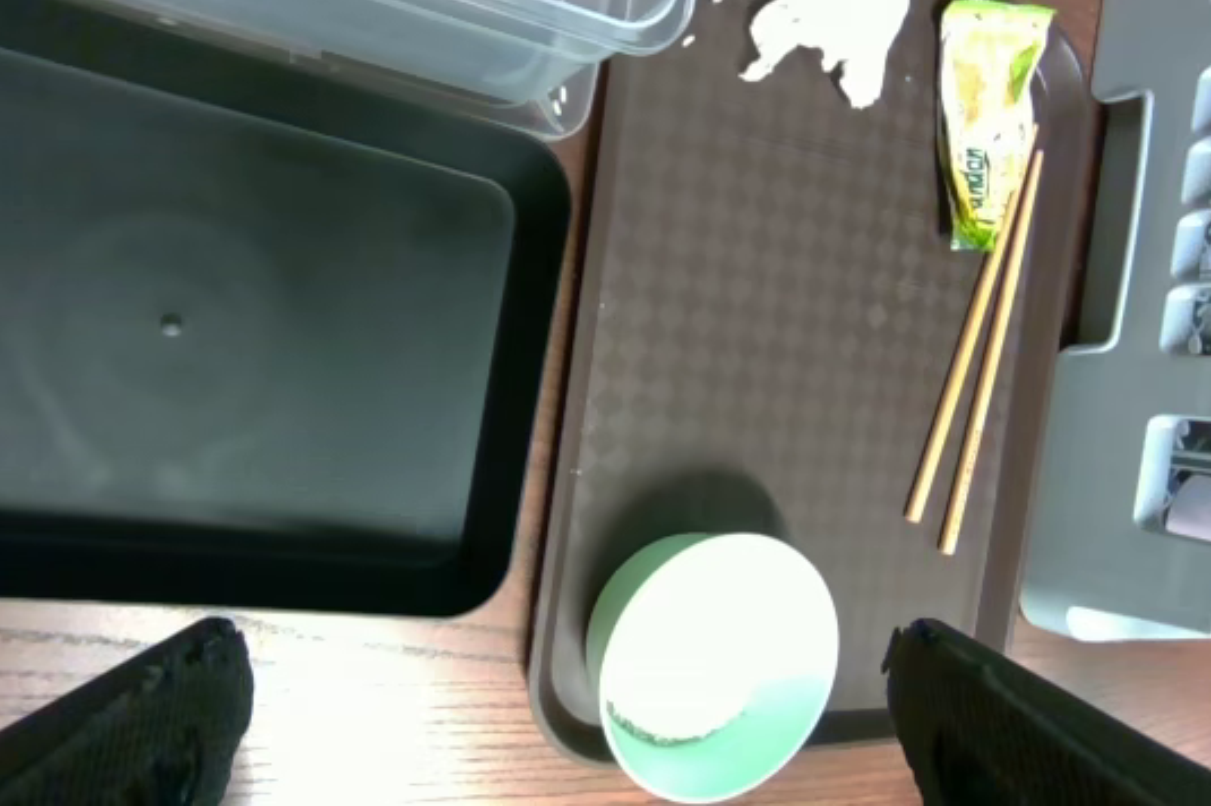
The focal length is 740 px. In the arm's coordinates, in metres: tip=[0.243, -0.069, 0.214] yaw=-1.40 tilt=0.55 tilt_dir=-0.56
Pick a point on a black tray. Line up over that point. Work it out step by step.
Black tray: pixel (202, 261)
Where the gripper would land: (358, 452)
Gap right in the picture ~ -0.055 m
Gap up in the picture ~ 0.073 m
Picture right, in the arm's axes = (cos(yaw), sin(yaw)) = (cos(-1.40), sin(-1.40)) = (0.170, -0.985)
Picture up, in the arm's axes = (-sin(yaw), cos(yaw)) = (0.985, 0.170)
Move = gap right * picture right + gap up * picture up = -0.055 * (0.170, -0.985) + 0.073 * (0.985, 0.170) = (0.063, 0.067) m
Goal = tip + move = (0.243, -0.069) + (0.063, 0.067) = (0.306, -0.002) m
Length of the move = sqrt(0.063**2 + 0.067**2) = 0.092 m
Lined up to begin with (within 0.02 m)? 0.092 >= 0.02, so no
